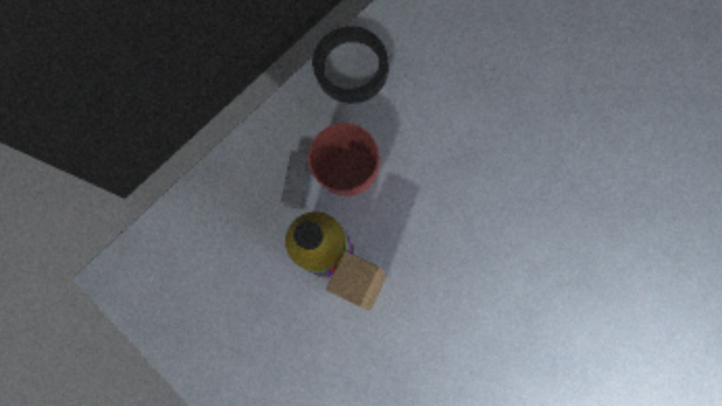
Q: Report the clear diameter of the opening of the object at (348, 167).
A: 3in
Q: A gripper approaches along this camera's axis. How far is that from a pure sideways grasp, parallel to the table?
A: 77 degrees
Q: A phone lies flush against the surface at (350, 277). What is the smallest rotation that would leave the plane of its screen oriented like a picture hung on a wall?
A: 90 degrees
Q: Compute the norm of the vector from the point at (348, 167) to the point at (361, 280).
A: 8in
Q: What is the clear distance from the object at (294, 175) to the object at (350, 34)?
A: 3in
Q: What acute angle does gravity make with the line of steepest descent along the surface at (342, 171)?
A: 90 degrees
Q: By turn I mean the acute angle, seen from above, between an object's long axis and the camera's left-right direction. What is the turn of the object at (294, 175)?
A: 80 degrees
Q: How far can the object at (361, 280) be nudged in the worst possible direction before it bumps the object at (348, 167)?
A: 3in
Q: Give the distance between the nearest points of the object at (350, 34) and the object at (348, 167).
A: 2in
